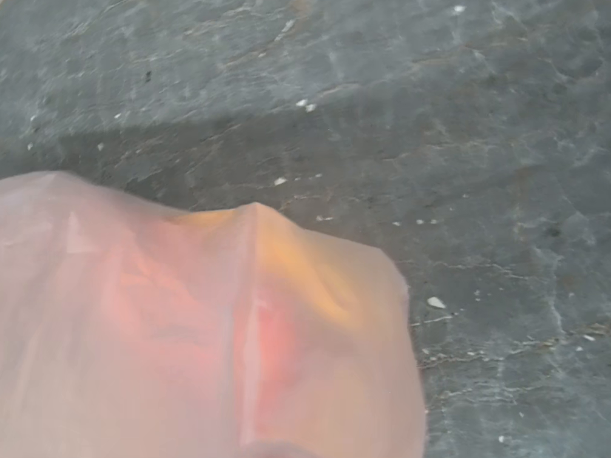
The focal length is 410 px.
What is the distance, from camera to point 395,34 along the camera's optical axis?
0.298 metres

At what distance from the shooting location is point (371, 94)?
0.290m

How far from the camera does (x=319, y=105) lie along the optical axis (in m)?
0.294

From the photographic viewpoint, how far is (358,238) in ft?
0.873

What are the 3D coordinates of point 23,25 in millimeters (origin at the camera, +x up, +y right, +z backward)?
(174, -260, -365)

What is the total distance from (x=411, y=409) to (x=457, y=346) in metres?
0.043

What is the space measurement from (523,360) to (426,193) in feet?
0.338

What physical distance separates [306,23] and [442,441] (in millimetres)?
272

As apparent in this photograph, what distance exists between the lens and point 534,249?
249 millimetres

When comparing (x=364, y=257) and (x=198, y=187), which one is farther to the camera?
(x=198, y=187)

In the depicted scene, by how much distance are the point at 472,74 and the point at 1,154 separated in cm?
37.3

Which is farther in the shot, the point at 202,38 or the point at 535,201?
the point at 202,38

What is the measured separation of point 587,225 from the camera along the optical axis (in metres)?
0.249

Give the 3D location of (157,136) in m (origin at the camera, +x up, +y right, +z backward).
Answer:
(0.065, -0.116, -0.311)

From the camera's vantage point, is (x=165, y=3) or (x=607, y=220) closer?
(x=607, y=220)

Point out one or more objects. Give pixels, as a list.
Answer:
- bag (71, 386)

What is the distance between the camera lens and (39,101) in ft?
1.116

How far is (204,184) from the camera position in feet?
0.964
